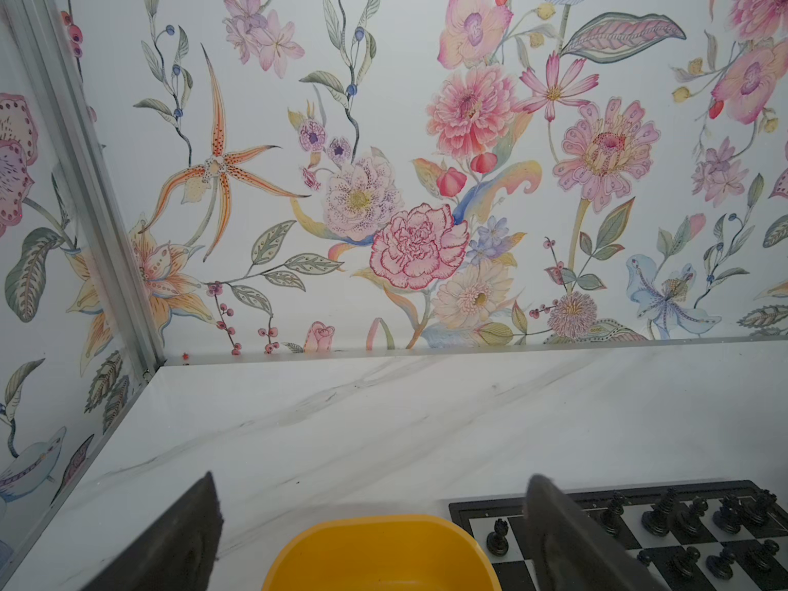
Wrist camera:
Moving from the tiny black pawn at (726,517) to the small black pawn at (496,543), does the horizontal pixel coordinate increase? no
Quick one: tapping the small black pawn at (496,543) to move it nearer the tiny black pawn at (726,517). left or right side, as seen in the image? left
